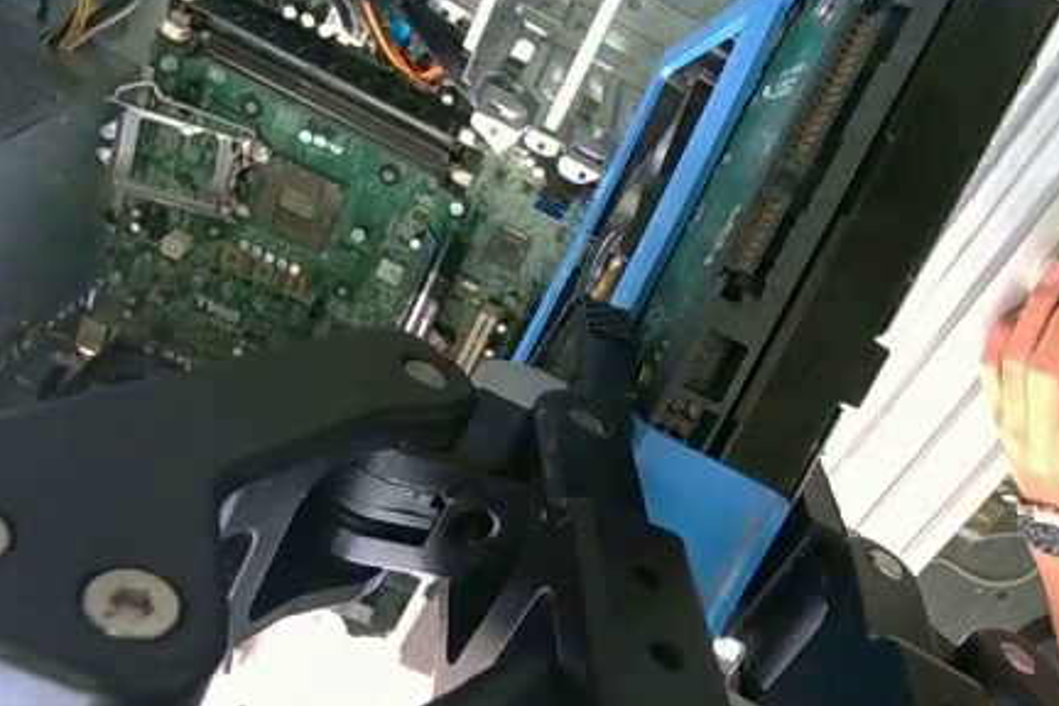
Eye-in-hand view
The square chip at (300, 202) lies at roughly 516mm from the camera.
Width-wise, the square chip at (300, 202) comes in at 43mm.
